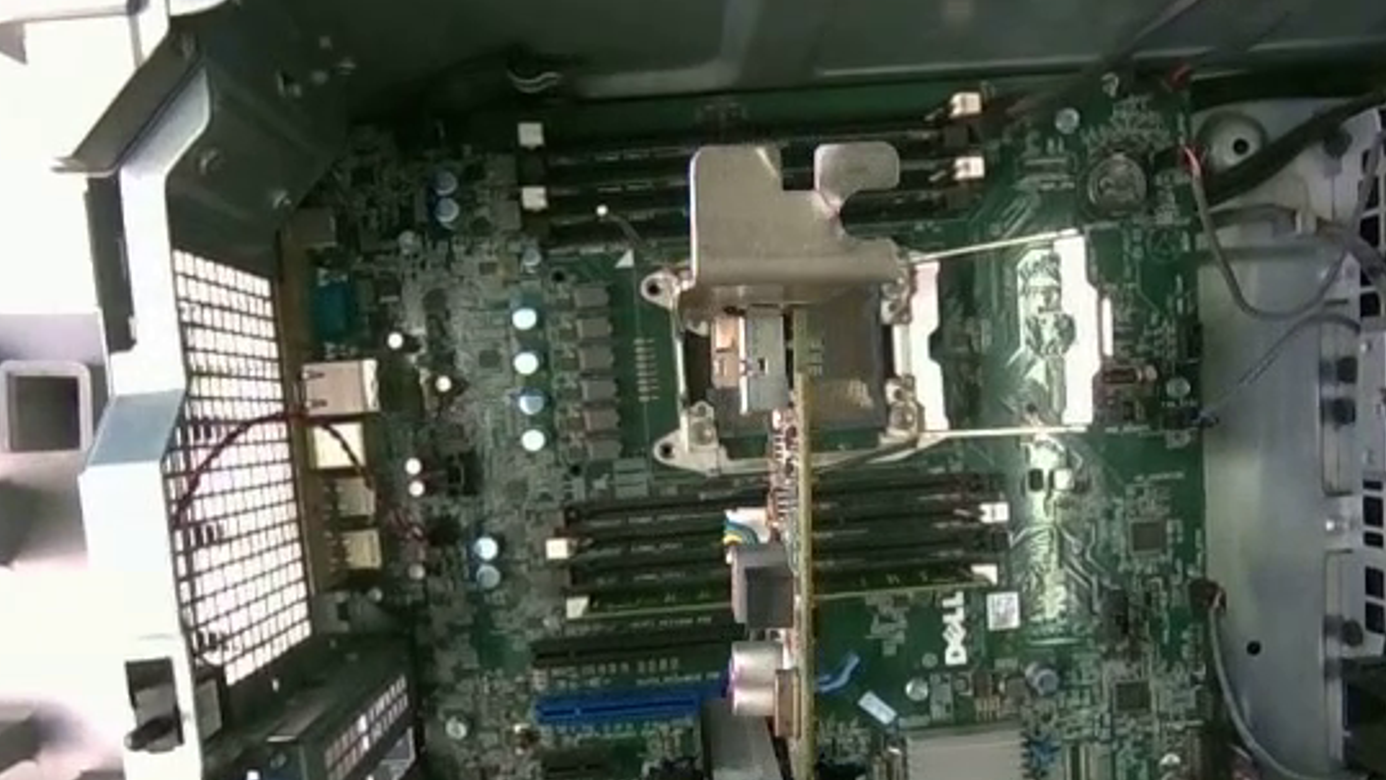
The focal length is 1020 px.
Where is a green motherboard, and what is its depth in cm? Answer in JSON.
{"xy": [1006, 565], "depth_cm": 35.9}
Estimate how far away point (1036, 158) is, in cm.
34.7
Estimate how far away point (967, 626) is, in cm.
36.1
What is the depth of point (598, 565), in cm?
34.8
